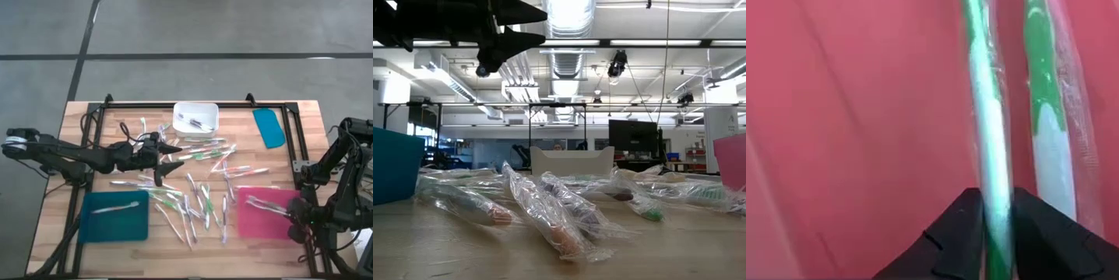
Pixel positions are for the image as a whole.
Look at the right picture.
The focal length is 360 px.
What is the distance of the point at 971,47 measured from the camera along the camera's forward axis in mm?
127

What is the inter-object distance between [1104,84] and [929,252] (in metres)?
0.105

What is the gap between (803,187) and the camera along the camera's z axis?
15.3 centimetres

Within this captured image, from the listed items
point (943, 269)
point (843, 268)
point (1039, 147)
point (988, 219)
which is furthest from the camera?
point (843, 268)

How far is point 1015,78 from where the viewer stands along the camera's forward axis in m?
0.136

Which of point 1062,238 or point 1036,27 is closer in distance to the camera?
point 1062,238

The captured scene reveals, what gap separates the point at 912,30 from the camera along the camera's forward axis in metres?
0.150

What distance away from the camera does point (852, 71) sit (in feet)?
0.506

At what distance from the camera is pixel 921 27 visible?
14.9cm

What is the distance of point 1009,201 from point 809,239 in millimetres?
89

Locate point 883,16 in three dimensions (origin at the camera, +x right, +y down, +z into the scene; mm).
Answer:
(-20, -51, 154)

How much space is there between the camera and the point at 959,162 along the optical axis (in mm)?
140

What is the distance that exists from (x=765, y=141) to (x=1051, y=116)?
0.116 metres

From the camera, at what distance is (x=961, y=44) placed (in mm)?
143

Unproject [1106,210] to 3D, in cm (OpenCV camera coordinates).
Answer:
(6.7, 2.7, 13.3)

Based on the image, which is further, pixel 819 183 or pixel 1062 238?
pixel 819 183

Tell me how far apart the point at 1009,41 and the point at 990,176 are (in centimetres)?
6.2
